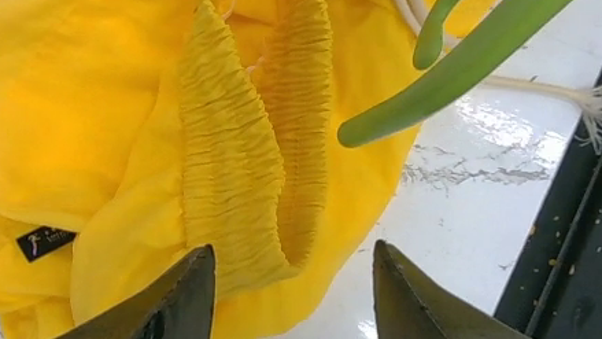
Input: I need the large bright yellow fabric shorts at (141, 91) at the small dark logo tag at (47, 239). Do I move it left or right in the picture?
Output: left
Input: Does moving the gripper forward 5 inches result in the fingertips stopping short of the small dark logo tag at (47, 239)?
Output: No
Input: Relative to where the large bright yellow fabric shorts at (141, 91) is in the frame, is the small dark logo tag at (47, 239) up or down?
Output: down
Input: Looking at this image, if the gripper moves 3.7 inches forward, will the fingertips stop short of the large bright yellow fabric shorts at (141, 91)?
Output: Yes
